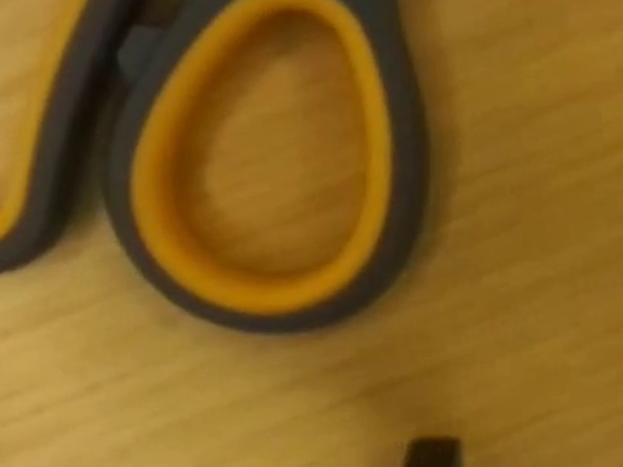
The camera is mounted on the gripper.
The 3D distance between the point at (62, 312) and the worktop seen at (605, 265) comes to 2.9 in.
distance from the point at (295, 169) to the point at (481, 141) is roughly 1.0 in
From the viewpoint of this photo, the worktop seen at (605, 265) is 5.8 in away.
In camera coordinates, the point at (295, 169) has a depth of 5.9 in.
The actual distance between the point at (22, 40) and the point at (617, 308) is close to 3.4 in.
